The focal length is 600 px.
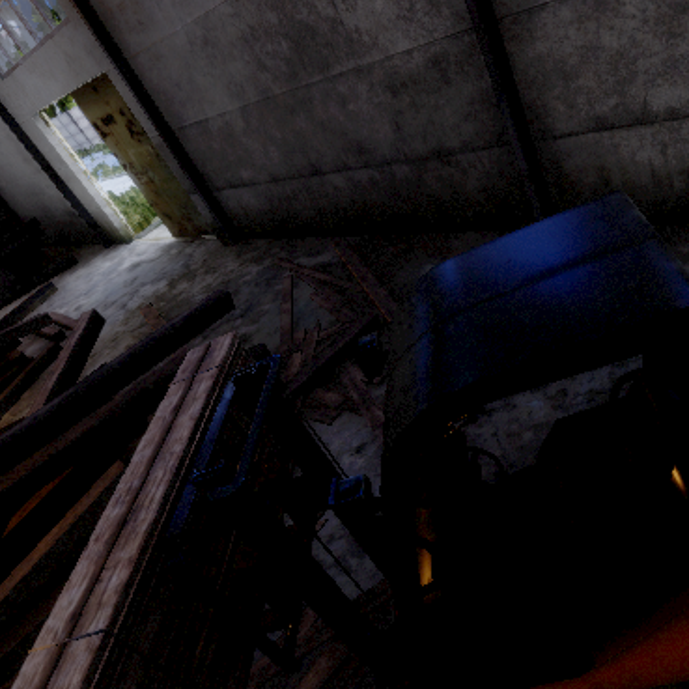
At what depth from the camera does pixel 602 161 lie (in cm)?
652

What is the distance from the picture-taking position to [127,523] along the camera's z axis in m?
2.94

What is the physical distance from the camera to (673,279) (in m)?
1.93

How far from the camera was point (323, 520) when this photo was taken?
528 centimetres

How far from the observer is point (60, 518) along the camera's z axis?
6354 mm

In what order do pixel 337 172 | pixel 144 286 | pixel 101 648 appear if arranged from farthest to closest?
pixel 144 286, pixel 337 172, pixel 101 648

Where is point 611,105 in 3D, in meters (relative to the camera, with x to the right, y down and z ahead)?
(2.78, -2.45, 6.06)

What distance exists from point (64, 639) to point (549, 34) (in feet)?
21.2

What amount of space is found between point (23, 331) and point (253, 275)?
15.6ft

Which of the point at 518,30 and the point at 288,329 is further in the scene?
the point at 288,329

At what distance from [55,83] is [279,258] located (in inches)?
298

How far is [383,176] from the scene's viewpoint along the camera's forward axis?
9207 millimetres

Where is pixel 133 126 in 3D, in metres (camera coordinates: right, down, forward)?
(-4.50, -4.71, 14.17)

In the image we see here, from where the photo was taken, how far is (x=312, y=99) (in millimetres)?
9198

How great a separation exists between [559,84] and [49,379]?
6.91 m

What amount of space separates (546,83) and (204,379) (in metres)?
5.01

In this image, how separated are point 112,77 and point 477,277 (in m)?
12.4

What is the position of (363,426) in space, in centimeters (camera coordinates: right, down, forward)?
(22, 87, 621)

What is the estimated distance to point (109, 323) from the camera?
13.4 meters

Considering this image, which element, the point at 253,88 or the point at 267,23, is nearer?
the point at 267,23

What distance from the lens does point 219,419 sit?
10.4 feet

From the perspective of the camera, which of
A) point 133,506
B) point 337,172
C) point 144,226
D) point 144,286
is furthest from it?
point 144,226

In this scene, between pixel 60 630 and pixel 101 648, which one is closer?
pixel 101 648
